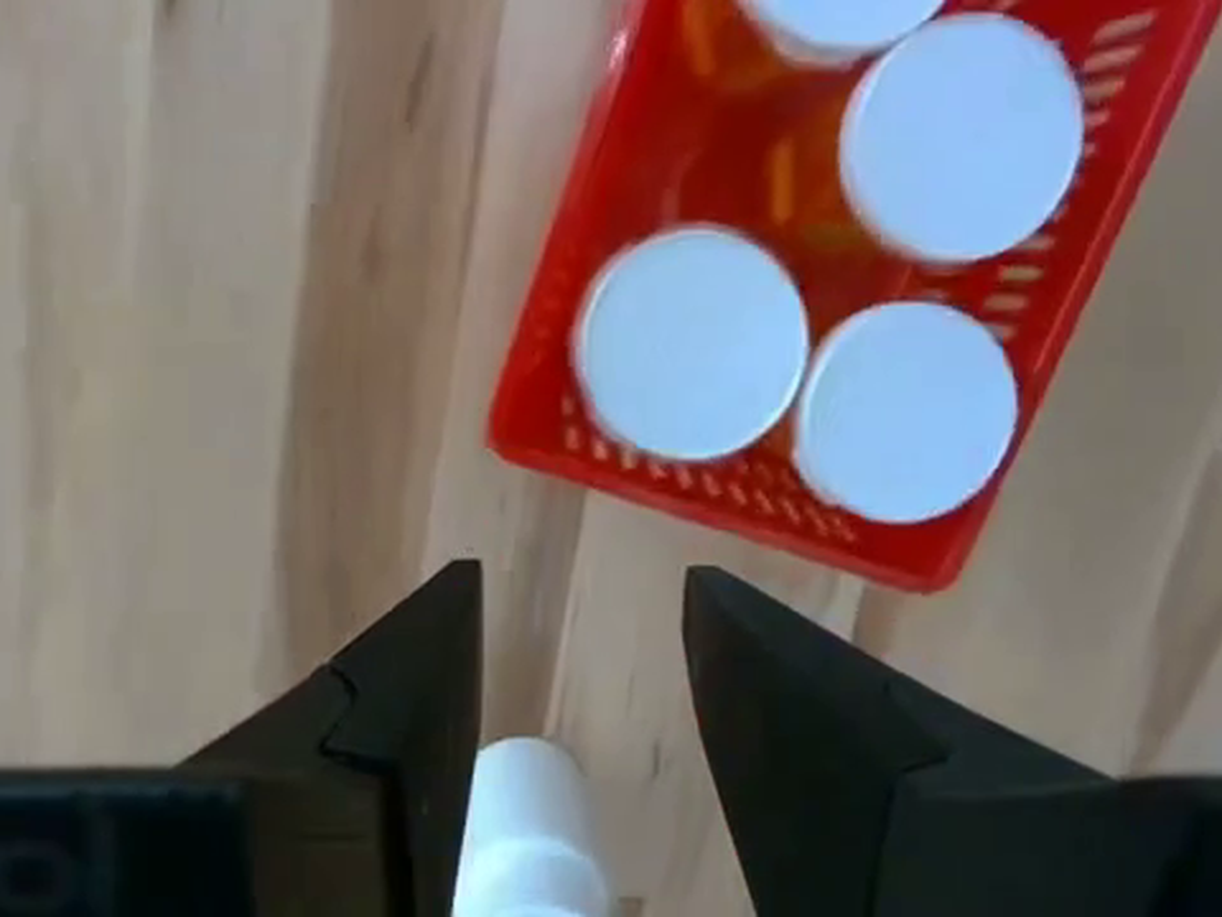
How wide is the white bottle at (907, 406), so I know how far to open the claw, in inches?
~1.7 in
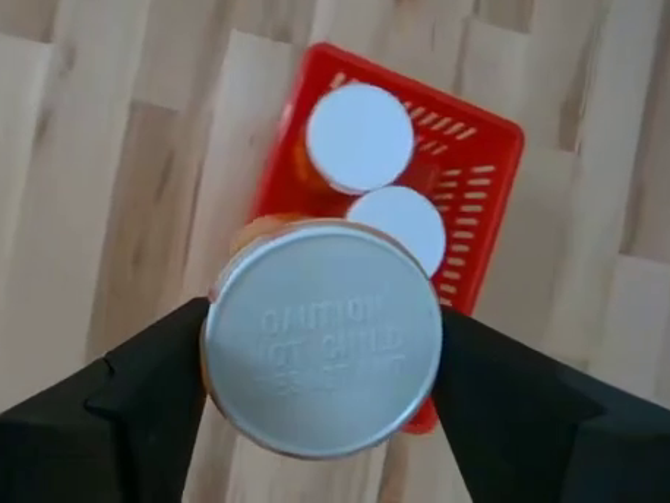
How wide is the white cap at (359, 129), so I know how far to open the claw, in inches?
~1.8 in
